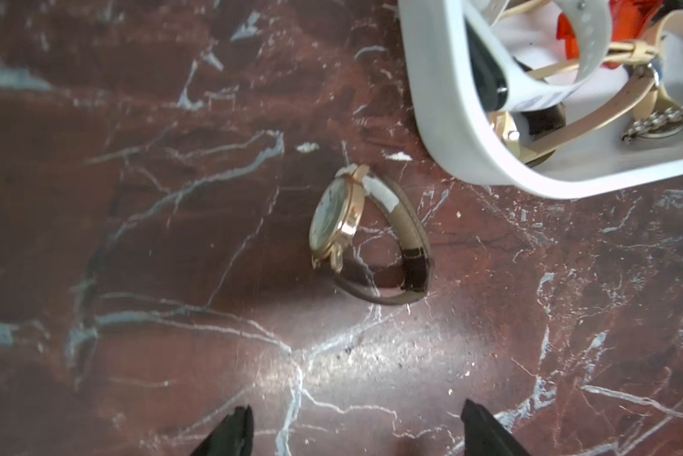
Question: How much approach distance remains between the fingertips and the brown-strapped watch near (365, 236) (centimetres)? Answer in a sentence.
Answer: Depth-wise, along the approach, the brown-strapped watch near (365, 236) lies in front of the fingers by 8.5 centimetres.

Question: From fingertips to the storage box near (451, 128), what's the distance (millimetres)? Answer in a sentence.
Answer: Measured from the fingertips, the storage box near (451, 128) is 104 millimetres away.

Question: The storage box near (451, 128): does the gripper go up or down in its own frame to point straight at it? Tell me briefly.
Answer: Move the gripper up.

